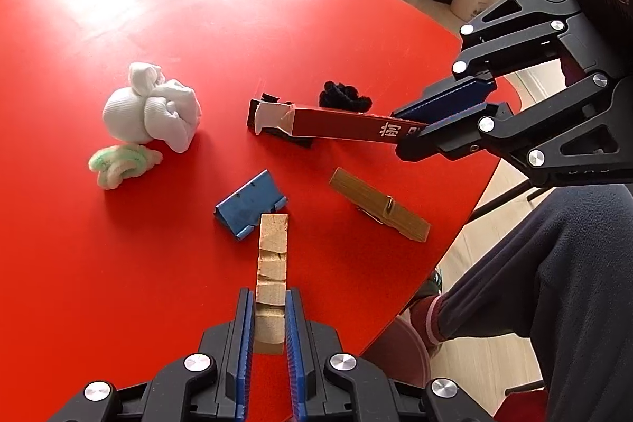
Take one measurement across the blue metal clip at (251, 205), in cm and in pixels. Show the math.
True size ≈ 3.2 cm
Edges: (224, 226), (277, 187)
Apparent size = √((277 - 224)² + (226 - 187)²) = 66 px
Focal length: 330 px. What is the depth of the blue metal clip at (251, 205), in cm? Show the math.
Distance from the camera = focal length × true size / apparent size = 330 × 3.2 / 66 = 16.0 cm
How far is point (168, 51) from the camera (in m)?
0.21
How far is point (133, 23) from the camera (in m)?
0.23
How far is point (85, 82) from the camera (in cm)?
19.7
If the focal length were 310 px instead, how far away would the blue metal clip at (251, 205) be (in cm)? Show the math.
Distance from the camera = focal length × true size / apparent size = 310 × 3.2 / 66 = 15.0 cm
